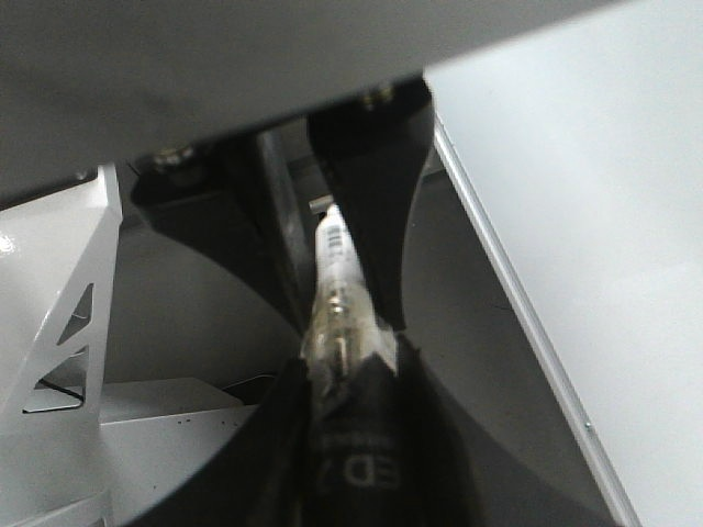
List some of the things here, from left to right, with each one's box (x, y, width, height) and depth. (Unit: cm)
white panel: [0, 166, 121, 361], 40.1 cm
white metal frame: [0, 166, 254, 361], 53.2 cm
white panel: [100, 379, 155, 147], 60.7 cm
white panel: [428, 1, 275, 525], 36.2 cm

